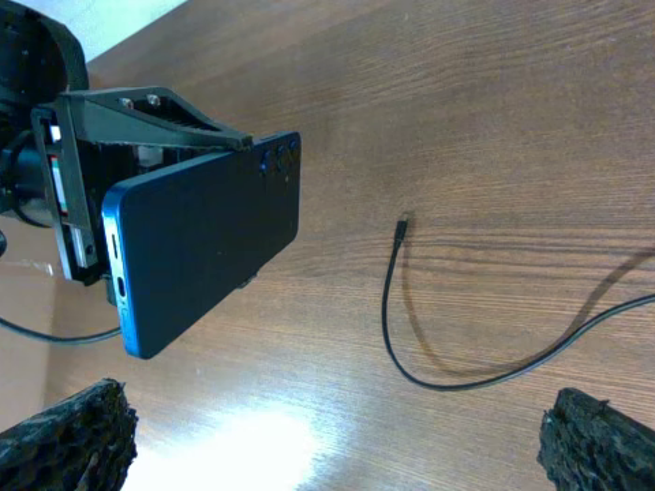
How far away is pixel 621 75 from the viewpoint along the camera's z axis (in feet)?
0.997

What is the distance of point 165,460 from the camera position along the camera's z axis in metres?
0.583

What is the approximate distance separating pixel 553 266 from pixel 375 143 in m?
0.201

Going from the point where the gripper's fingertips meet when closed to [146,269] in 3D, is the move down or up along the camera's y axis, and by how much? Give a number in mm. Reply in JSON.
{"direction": "up", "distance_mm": 25}

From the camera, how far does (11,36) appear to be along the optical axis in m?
0.270

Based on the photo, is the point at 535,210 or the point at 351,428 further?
the point at 351,428

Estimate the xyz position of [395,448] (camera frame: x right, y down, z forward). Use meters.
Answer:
(0.059, 0.175, 0.379)

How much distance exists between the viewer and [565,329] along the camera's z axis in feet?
1.008

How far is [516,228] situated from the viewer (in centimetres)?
33.8

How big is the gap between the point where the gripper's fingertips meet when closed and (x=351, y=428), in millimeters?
344

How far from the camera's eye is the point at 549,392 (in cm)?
30.9

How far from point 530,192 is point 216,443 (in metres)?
0.440

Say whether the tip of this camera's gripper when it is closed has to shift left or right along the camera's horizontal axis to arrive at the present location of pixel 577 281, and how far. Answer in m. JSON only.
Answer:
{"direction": "right", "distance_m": 0.174}

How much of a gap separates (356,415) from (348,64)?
0.354m

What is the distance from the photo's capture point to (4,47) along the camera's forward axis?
0.269m

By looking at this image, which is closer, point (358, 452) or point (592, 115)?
point (592, 115)

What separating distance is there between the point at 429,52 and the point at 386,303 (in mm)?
236

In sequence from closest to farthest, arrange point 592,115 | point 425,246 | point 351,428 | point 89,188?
point 89,188 → point 592,115 → point 425,246 → point 351,428

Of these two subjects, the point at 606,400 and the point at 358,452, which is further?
the point at 358,452

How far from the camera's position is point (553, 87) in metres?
0.333

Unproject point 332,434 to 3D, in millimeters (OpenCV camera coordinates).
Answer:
(5, 180, 423)

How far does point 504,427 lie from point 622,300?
0.125 metres

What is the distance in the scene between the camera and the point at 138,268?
6.73 inches

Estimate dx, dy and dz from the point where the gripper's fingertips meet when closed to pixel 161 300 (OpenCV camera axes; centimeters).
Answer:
(-7.2, -1.1, 9.3)

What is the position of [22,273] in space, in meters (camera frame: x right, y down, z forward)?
(-0.559, 0.051, 0.826)

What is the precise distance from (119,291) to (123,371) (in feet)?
1.902

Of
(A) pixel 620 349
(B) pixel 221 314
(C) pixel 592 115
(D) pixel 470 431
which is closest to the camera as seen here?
(A) pixel 620 349
